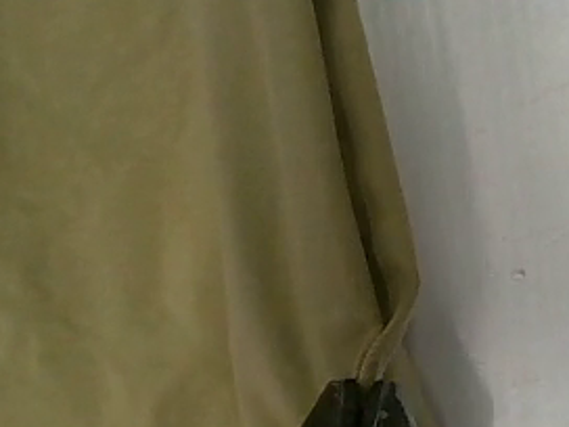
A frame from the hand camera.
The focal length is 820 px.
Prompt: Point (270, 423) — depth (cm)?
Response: Maybe 19.9 cm.

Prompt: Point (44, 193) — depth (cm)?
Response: Maybe 21.4 cm.

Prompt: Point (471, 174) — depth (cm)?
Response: Maybe 18.6 cm.

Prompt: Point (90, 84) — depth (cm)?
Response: Maybe 20.7 cm.

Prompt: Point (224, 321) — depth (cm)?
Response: Maybe 20.4 cm.

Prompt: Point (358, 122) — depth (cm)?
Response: Maybe 18.4 cm.

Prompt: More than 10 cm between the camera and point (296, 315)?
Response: Yes.

